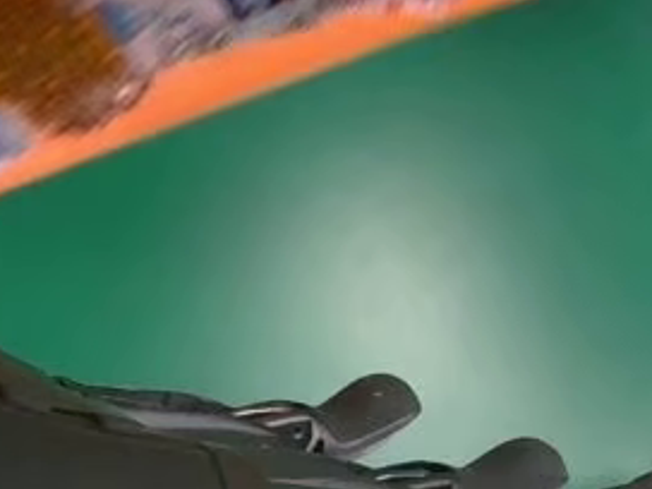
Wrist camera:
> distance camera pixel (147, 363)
39.1 cm
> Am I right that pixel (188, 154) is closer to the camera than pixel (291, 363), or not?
yes
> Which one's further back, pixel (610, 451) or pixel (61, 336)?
pixel (610, 451)
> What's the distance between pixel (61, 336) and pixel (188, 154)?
10.1 cm
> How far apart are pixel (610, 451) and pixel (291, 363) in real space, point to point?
21.3 cm
